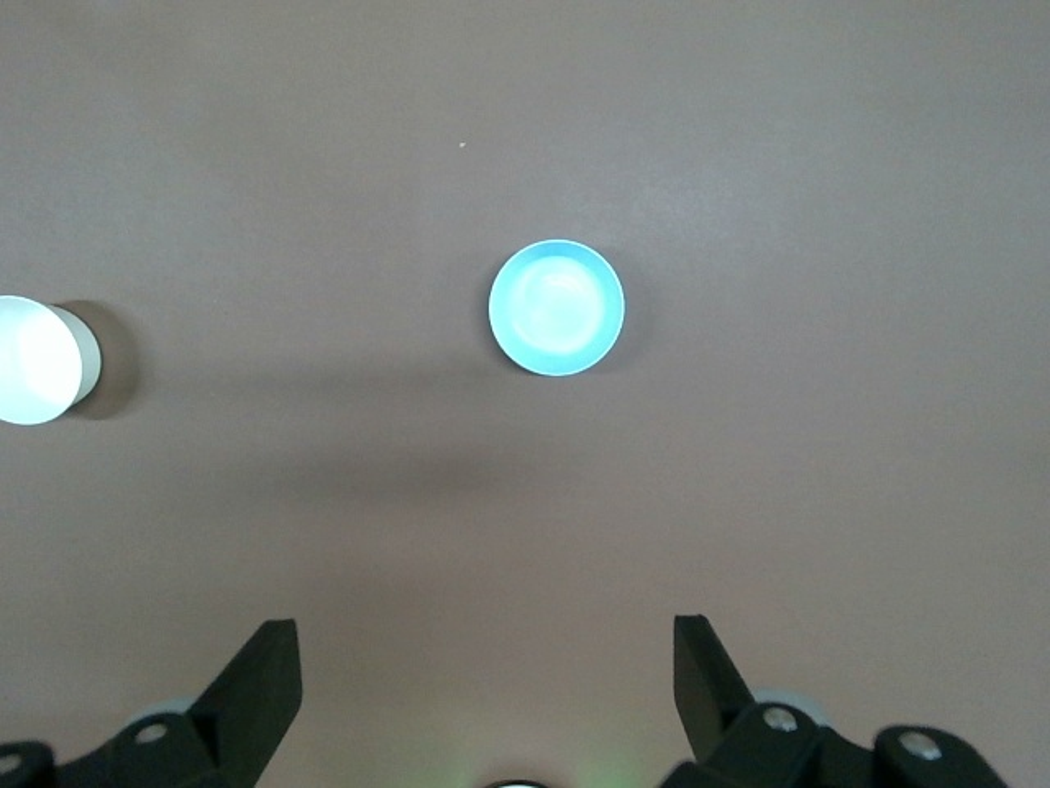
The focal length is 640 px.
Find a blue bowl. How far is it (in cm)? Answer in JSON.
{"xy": [555, 299], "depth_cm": 59.5}
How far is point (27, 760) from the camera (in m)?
0.097
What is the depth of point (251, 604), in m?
0.670
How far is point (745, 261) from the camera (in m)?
0.589
